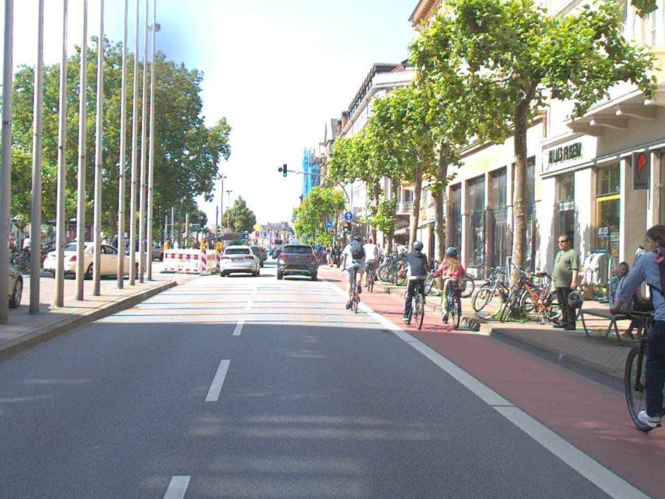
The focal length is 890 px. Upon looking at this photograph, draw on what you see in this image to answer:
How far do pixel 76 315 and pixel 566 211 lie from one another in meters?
18.4

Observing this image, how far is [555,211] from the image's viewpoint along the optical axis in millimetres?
30291

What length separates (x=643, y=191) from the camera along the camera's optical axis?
2405cm

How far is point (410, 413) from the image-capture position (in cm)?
829

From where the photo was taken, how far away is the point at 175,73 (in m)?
79.5

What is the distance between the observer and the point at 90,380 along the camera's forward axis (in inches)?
398

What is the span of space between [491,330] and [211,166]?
6043 centimetres

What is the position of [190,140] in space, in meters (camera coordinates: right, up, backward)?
(-11.96, 8.75, -74.89)

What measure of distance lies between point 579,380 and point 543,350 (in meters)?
2.80

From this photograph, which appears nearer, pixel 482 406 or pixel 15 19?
pixel 482 406

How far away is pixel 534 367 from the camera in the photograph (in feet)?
38.7

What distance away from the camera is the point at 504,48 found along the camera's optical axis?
18.4m

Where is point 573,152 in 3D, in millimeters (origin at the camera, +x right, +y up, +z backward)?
(7782, 2984, -28788)

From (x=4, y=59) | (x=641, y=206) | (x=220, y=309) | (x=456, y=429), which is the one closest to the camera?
(x=456, y=429)

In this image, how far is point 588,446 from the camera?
7.17 m

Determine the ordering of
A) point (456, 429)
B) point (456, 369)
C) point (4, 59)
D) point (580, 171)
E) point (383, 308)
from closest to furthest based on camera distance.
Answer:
point (456, 429)
point (456, 369)
point (4, 59)
point (383, 308)
point (580, 171)

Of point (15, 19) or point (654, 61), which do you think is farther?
point (654, 61)

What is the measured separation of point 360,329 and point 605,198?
12.7 metres

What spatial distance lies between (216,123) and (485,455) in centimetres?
7050

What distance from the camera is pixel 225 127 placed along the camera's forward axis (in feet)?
246

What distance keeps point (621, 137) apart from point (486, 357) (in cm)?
1425

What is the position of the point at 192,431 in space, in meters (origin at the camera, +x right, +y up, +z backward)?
(-1.17, -1.44, -7.40)

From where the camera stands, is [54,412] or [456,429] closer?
[456,429]
